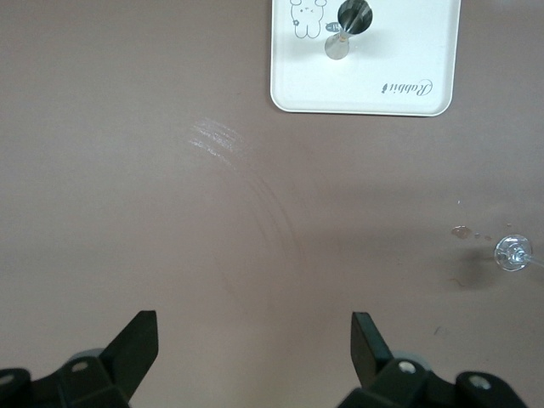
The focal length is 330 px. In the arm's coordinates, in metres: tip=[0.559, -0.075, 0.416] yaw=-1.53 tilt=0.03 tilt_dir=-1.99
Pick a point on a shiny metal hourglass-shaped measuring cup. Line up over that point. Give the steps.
Shiny metal hourglass-shaped measuring cup: pixel (352, 25)
Spot straight below the gripper: (263, 219)
Error right in the image ~ 0.124 m
Error up in the image ~ 0.275 m
Image right, in the arm's axes = (cos(yaw), sin(yaw)) = (cos(-1.53), sin(-1.53)) = (0.041, -0.999)
Image up, in the arm's axes = (-sin(yaw), cos(yaw)) = (0.999, 0.041)
Move = error right * image right + error up * image up = 0.124 * (0.041, -0.999) + 0.275 * (0.999, 0.041) = (0.280, -0.113) m
New position = tip + move = (0.559, -0.075) + (0.280, -0.113) = (0.839, -0.188) m
Length of the move = sqrt(0.280**2 + (-0.113)**2) = 0.302 m
Already lined up (within 0.02 m)? 0.302 >= 0.02, so no
